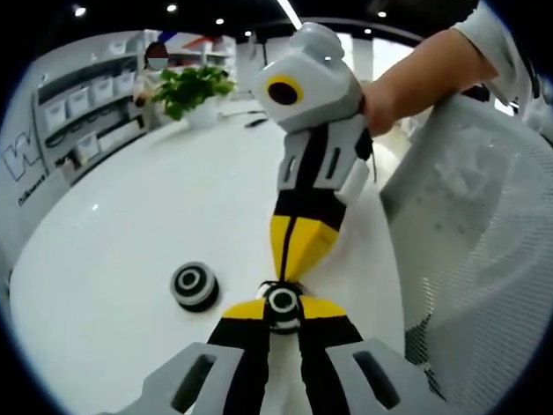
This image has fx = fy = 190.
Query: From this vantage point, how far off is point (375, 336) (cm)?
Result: Maybe 10.3 centimetres.
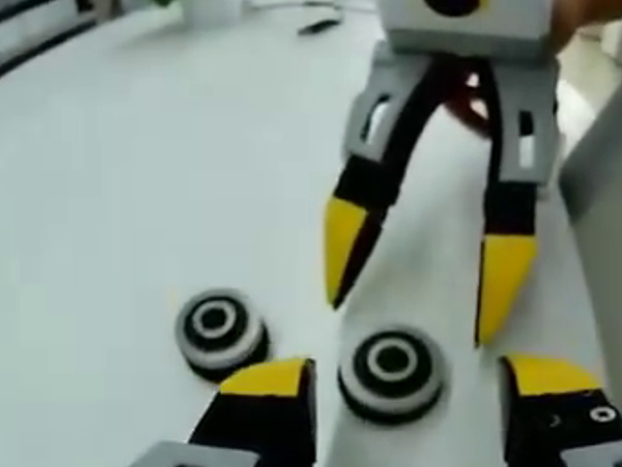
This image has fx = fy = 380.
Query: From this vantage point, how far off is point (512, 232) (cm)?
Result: Maybe 13.5 centimetres.
